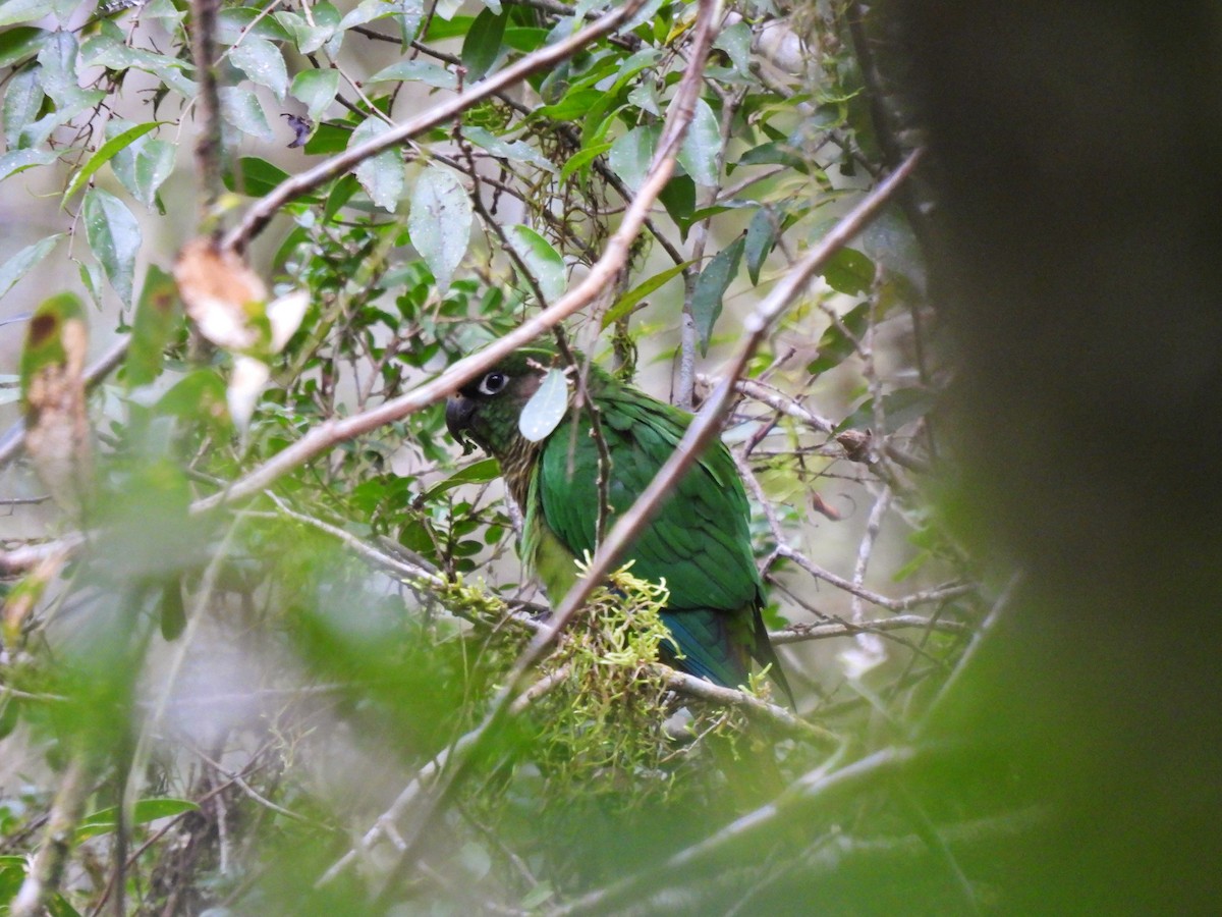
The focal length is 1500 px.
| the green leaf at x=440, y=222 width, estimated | 28 mm |
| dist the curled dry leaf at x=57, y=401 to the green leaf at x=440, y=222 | 248 mm |
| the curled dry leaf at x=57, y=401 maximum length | 61 mm |
